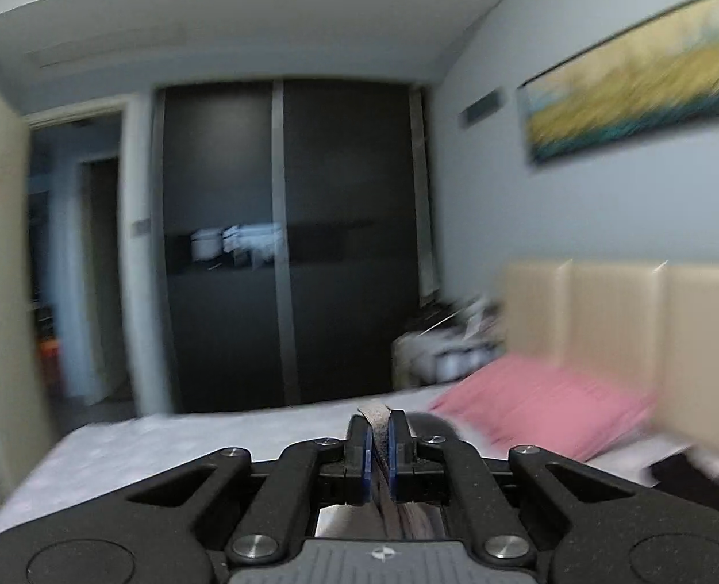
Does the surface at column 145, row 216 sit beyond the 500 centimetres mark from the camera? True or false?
false
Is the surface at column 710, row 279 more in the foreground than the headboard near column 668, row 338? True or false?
true
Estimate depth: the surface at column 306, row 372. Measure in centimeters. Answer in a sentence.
The scene depth at the surface at column 306, row 372 is 259.6 centimetres.
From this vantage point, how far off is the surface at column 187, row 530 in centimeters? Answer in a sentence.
The estimated depth of the surface at column 187, row 530 from the camera is 6.0 centimetres.
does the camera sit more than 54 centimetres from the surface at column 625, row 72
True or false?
true
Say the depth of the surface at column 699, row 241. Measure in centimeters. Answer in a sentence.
The surface at column 699, row 241 appears at a camera distance of 97.8 centimetres.
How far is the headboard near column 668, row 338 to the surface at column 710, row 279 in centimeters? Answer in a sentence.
The headboard near column 668, row 338 and the surface at column 710, row 279 sit about 24.2 centimetres from each other.
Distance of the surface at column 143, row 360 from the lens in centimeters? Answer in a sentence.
From where the picture was taken, the surface at column 143, row 360 is about 230.4 centimetres away.
